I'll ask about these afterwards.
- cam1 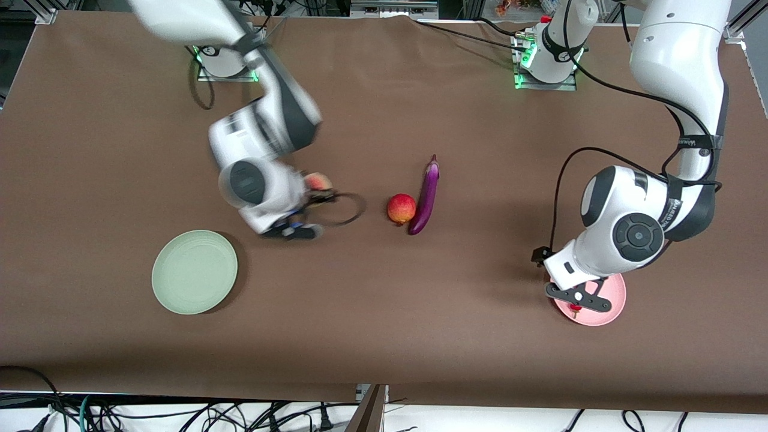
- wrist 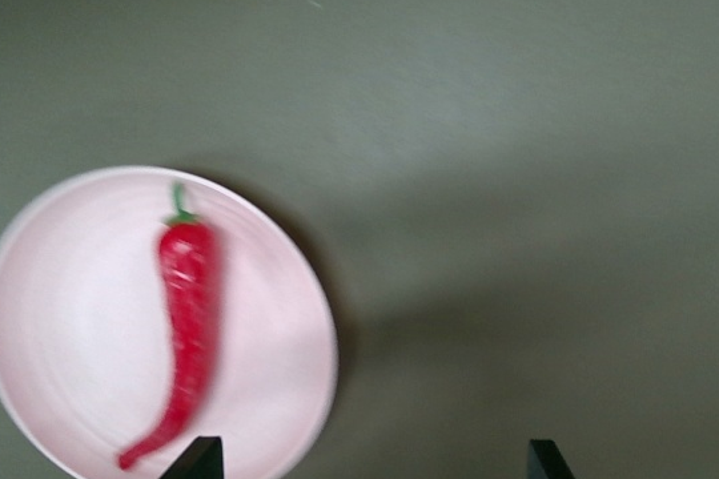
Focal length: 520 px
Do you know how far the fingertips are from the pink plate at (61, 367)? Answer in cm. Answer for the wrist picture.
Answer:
Around 23.9 centimetres.
